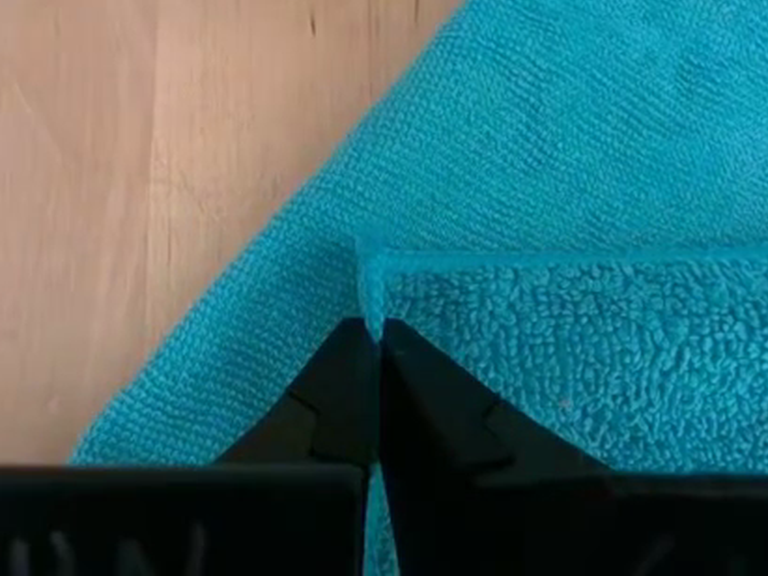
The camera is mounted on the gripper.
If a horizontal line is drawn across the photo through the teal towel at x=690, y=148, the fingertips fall below it.
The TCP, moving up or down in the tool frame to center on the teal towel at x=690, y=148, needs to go 3.2 cm up.
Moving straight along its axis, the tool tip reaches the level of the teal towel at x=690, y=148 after 2.8 cm.
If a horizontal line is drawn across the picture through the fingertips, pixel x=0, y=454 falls below it.
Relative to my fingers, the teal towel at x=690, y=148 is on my right.
